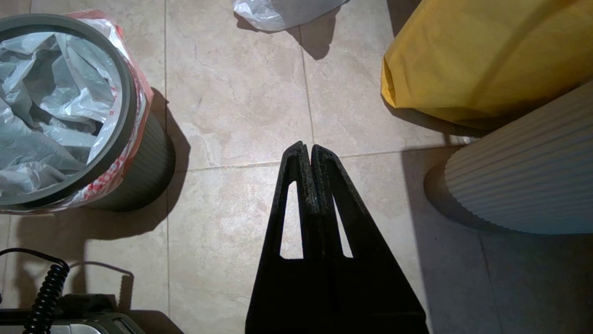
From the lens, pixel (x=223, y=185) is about sixty-six centimetres away.
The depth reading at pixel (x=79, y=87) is forty-eight centimetres.
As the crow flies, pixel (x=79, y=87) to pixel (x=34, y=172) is fourteen centimetres.
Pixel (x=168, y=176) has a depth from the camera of sixty-three centimetres.
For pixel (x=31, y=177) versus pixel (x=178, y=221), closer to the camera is pixel (x=31, y=177).
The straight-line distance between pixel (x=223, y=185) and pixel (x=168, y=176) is eleven centimetres.
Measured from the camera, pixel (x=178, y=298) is sixty centimetres away.
